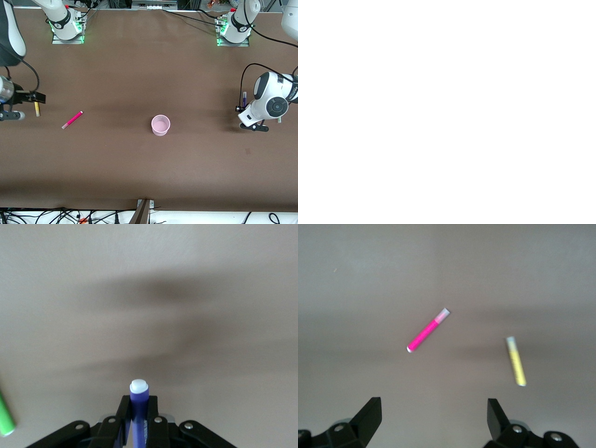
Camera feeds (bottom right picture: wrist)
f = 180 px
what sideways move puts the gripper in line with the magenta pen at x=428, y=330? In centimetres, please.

3.3 centimetres to the left.

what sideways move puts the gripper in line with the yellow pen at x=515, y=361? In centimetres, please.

17.8 centimetres to the right.

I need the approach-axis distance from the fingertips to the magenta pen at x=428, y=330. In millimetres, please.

260 millimetres.

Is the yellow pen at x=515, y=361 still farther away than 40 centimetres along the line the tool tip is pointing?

No.

